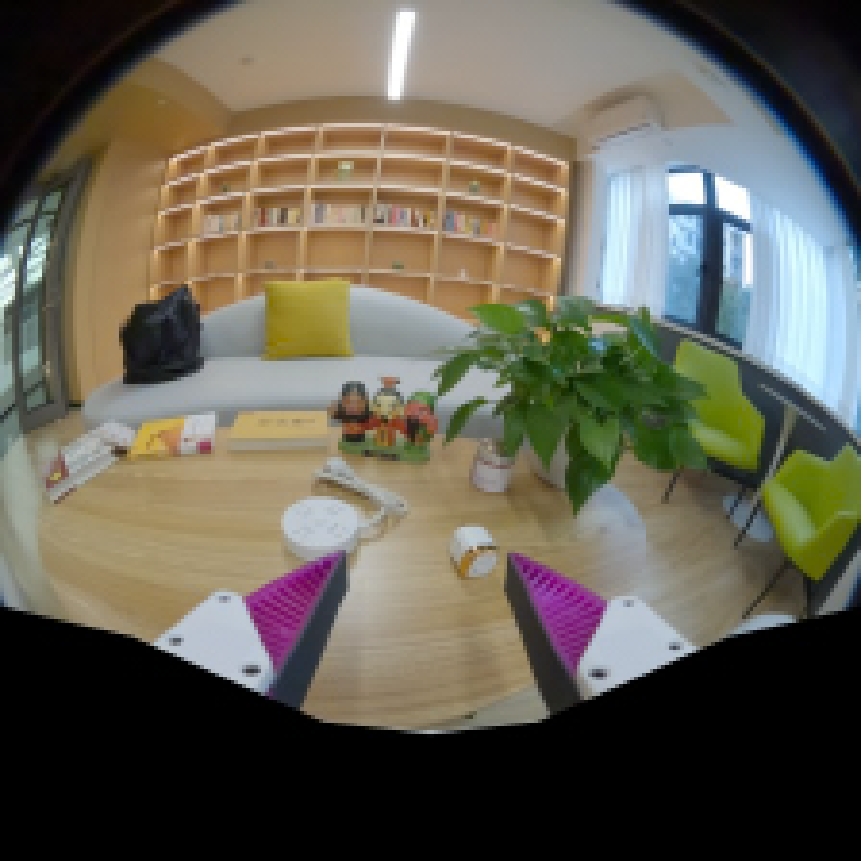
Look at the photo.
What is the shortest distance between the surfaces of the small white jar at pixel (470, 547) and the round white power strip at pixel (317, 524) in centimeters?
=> 11
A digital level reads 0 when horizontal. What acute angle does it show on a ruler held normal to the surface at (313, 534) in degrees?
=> 89
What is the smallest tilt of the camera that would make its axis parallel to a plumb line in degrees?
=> 65
